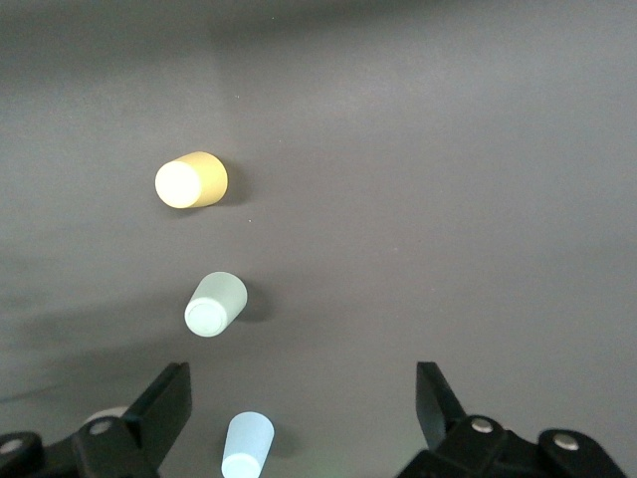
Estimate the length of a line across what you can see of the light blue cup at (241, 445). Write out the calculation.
True size ≈ 6.7 cm
Endpoints: (225, 441), (268, 452)
Size in pixels = √((268 - 225)² + (452 - 441)²) = 44 px
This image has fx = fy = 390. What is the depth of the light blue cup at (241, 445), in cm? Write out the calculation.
Distance from the camera = focal length × true size / size in pixels = 390 × 6.7 / 44 = 59.4 cm
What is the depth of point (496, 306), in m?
0.59
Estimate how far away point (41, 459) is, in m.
0.10
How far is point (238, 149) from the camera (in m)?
0.54
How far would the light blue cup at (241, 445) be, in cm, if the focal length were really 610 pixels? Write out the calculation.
Distance from the camera = focal length × true size / size in pixels = 610 × 6.7 / 44 = 92.9 cm
